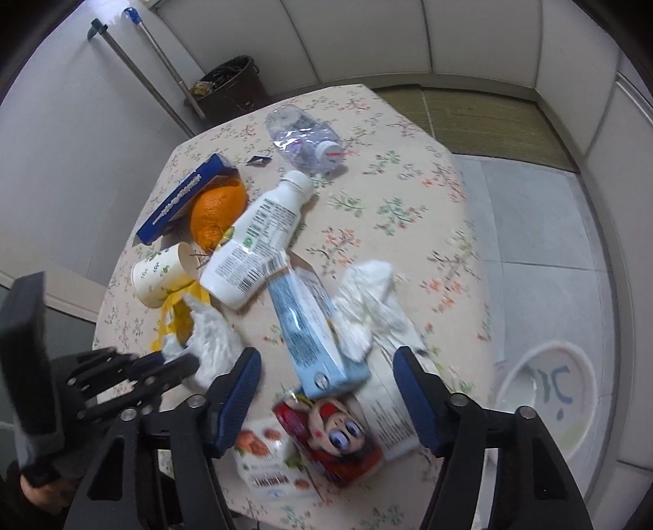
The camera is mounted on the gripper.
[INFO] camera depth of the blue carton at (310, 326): 17 cm
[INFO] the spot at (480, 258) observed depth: 21 cm
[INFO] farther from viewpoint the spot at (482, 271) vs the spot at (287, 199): the spot at (287, 199)
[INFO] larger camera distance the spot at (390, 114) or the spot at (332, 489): the spot at (390, 114)
